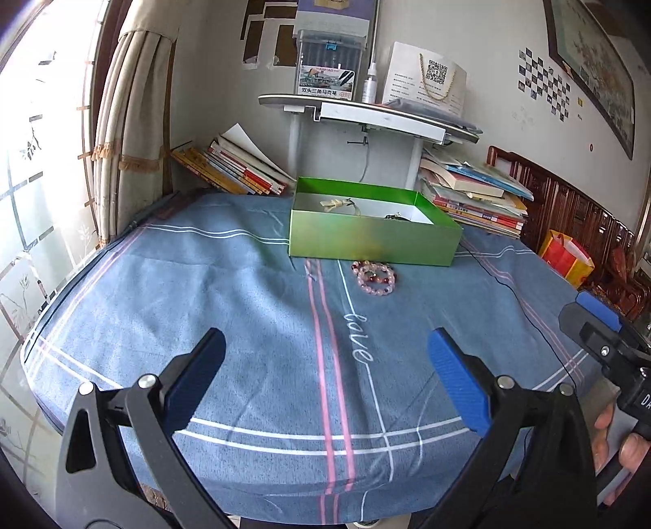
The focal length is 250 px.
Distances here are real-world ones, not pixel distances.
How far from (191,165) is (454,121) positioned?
2.028 ft

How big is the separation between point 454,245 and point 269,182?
43.0 cm

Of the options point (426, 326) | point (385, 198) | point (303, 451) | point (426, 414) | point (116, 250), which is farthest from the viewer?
point (385, 198)

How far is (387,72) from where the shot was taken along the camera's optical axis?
1.704 feet

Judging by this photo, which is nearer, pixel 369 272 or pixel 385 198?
pixel 369 272

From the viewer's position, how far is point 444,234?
14.26 inches

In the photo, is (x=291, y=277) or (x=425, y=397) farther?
(x=291, y=277)

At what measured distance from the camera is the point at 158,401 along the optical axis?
5.6 cm

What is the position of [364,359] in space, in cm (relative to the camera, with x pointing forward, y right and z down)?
(22.4, 3.7, 9.7)

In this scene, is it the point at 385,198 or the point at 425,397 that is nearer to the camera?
the point at 425,397

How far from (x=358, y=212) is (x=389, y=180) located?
1.190 ft

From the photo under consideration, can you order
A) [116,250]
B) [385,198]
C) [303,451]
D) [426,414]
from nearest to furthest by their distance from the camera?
1. [303,451]
2. [426,414]
3. [116,250]
4. [385,198]

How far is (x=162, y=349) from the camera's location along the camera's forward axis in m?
0.194

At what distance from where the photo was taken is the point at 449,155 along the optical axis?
53.6cm

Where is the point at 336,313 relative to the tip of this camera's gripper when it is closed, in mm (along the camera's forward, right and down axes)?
(144, 12, 27)

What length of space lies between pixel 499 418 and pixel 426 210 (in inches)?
19.44

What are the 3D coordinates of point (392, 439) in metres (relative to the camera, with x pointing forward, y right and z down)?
(0.153, 0.053, 0.142)

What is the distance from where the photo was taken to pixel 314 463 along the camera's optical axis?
0.438ft

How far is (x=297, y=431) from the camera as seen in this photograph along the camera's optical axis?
0.155 meters

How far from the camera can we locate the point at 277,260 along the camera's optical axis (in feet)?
1.167

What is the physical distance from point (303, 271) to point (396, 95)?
19.77 inches

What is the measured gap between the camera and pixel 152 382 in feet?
0.198

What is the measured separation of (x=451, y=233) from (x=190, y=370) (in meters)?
0.391

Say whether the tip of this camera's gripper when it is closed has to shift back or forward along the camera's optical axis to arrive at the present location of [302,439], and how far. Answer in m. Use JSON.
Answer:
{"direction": "forward", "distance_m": 0.020}

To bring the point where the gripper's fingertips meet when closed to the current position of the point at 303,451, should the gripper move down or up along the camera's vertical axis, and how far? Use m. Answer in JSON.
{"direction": "down", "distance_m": 0.105}

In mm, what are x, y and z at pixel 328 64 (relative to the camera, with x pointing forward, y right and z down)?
(436, 6, -432)

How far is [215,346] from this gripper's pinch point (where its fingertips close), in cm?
5.8
